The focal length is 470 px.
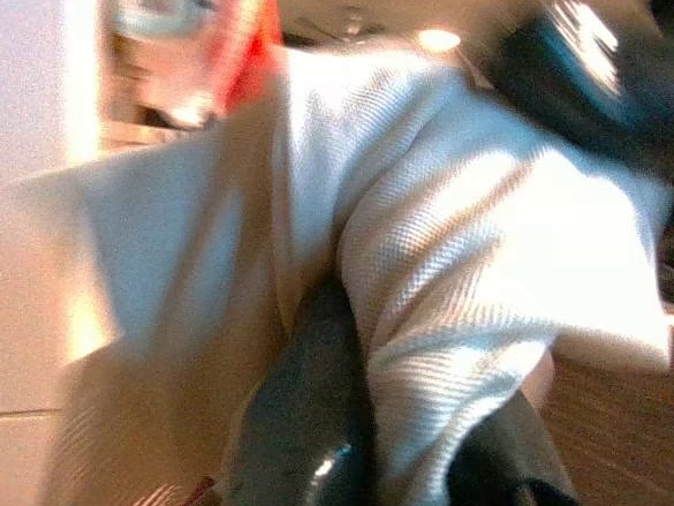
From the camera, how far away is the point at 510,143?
8.3 cm

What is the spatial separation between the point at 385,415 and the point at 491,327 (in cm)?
1.6

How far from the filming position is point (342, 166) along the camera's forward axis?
0.079 meters

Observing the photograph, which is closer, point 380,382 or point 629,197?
point 380,382

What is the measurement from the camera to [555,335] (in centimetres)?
6.1

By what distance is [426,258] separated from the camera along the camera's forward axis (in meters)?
0.062

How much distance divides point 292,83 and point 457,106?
0.031 meters

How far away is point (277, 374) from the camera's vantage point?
0.197 feet

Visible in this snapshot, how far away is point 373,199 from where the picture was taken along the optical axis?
0.073 metres

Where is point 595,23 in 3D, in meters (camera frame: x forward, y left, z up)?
(0.093, -0.051, 0.045)

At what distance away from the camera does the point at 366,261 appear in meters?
0.067

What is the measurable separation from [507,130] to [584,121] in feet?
0.059

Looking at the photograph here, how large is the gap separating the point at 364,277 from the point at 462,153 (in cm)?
2.9

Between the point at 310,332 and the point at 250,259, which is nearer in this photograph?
the point at 310,332

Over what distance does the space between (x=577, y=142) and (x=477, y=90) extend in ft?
0.072

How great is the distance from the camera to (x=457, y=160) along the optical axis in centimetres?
7.7

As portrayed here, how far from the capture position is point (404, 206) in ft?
0.226

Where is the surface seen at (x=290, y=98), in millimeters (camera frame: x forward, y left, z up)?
(80, 8, 26)

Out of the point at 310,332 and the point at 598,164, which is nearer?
the point at 310,332

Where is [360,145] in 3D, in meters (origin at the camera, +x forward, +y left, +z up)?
(0.080, -0.004, 0.018)

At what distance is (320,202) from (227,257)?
0.026 meters
